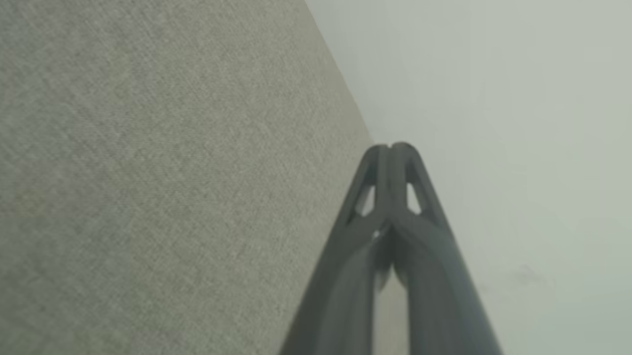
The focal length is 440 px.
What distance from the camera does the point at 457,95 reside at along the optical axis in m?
0.616

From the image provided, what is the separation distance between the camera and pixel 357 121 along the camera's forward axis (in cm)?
42.4

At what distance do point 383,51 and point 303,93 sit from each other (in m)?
0.308

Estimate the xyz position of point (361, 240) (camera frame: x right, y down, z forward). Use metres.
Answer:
(0.008, 0.011, 0.078)

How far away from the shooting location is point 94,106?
0.181 m

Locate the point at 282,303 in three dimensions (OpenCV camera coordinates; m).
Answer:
(-0.017, 0.069, 0.259)

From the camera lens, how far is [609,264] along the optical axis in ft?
2.585

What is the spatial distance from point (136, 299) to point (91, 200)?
0.041 metres

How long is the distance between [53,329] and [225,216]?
86 mm

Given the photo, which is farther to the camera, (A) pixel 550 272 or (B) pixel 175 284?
(A) pixel 550 272

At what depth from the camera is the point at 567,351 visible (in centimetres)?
102.2

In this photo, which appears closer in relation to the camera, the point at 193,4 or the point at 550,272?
the point at 193,4

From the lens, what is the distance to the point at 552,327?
38.05 inches

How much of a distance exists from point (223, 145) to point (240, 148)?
0.013 metres

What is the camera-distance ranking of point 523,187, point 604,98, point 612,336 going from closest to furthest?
point 604,98 → point 523,187 → point 612,336

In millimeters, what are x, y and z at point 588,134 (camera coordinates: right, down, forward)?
(419, -63, 605)

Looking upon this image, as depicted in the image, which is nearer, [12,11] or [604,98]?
[12,11]

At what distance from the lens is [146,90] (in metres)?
0.204

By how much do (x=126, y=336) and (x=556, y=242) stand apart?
31.42 inches

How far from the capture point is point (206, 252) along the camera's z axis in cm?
21.7

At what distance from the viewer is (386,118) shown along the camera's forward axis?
67.5 cm

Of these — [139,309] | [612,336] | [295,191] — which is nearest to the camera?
[139,309]

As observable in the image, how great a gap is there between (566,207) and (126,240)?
29.04 inches
